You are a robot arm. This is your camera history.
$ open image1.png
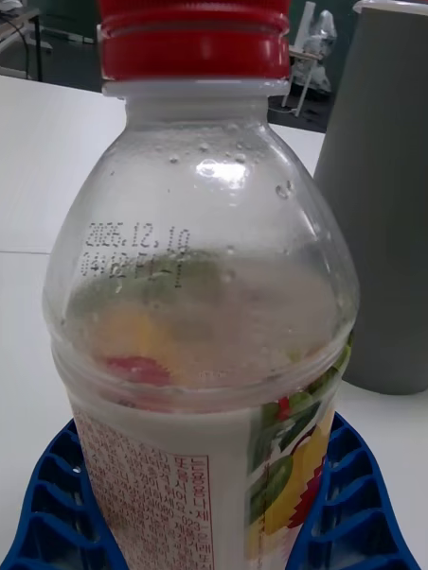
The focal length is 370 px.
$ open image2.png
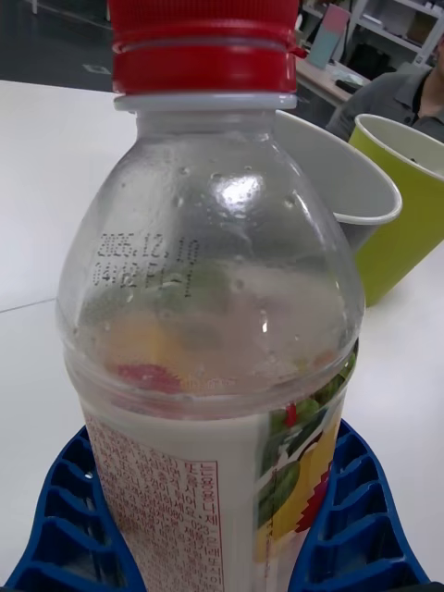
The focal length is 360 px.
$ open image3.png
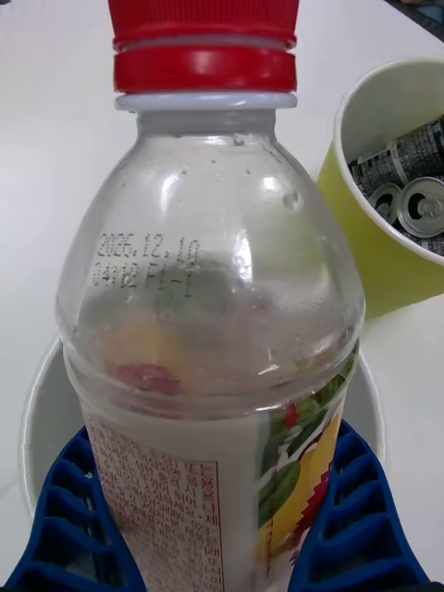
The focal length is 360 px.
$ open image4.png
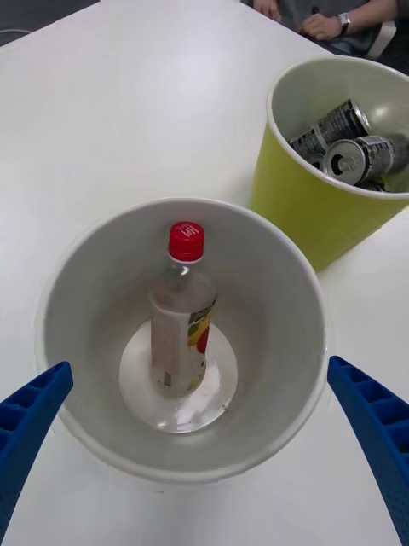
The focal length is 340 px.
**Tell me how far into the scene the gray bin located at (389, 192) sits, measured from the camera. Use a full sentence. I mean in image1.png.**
The z-distance from the camera to the gray bin located at (389, 192) is 21.1 centimetres.

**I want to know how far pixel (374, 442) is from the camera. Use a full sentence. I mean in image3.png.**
Pixel (374, 442) has a depth from the camera of 21.0 centimetres.

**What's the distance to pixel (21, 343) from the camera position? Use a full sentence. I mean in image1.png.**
Pixel (21, 343) has a depth from the camera of 25.4 centimetres.

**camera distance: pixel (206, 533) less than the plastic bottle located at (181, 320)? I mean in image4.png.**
no

